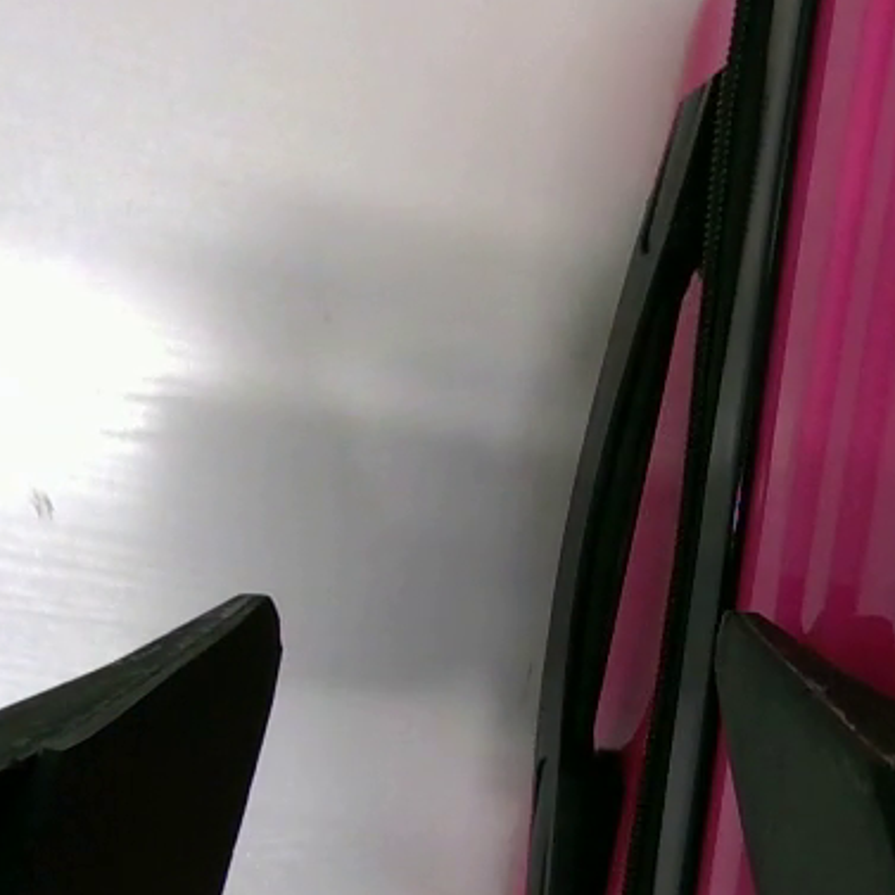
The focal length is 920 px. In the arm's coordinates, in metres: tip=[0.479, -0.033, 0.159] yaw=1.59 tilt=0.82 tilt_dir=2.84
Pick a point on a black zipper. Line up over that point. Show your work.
Black zipper: pixel (760, 84)
Where the gripper would land: (362, 522)
Error right in the picture ≈ 0.054 m
Error up in the picture ≈ 0.092 m
Picture right, in the arm's axes = (cos(yaw), sin(yaw)) = (cos(1.59), sin(1.59)) = (-0.019, 1.000)
Picture up, in the arm's axes = (-sin(yaw), cos(yaw)) = (-1.000, -0.019)
Move = error right · picture right + error up · picture up = 0.054 · (-0.019, 1.000) + 0.092 · (-1.000, -0.019) = (-0.093, 0.052) m
Goal = tip + move = (0.479, -0.033) + (-0.093, 0.052) = (0.386, 0.019) m
Length of the move = √((-0.093)² + 0.052²) = 0.107 m
Already lined up (within 0.02 m)? 0.107 ≥ 0.02, so no
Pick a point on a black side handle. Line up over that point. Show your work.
Black side handle: pixel (575, 801)
Where the gripper would land: (362, 522)
Error right in the picture ≈ 0.045 m
Error up in the picture ≈ -0.067 m
Picture right, in the arm's axes = (cos(yaw), sin(yaw)) = (cos(1.59), sin(1.59)) = (-0.019, 1.000)
Picture up, in the arm's axes = (-sin(yaw), cos(yaw)) = (-1.000, -0.019)
Move = error right · picture right + error up · picture up = 0.045 · (-0.019, 1.000) + (-0.067) · (-1.000, -0.019) = (0.066, 0.046) m
Goal = tip + move = (0.479, -0.033) + (0.066, 0.046) = (0.545, 0.013) m
Length of the move = √(0.066² + 0.046²) = 0.080 m
Already lined up (within 0.02 m)? 0.080 ≥ 0.02, so no
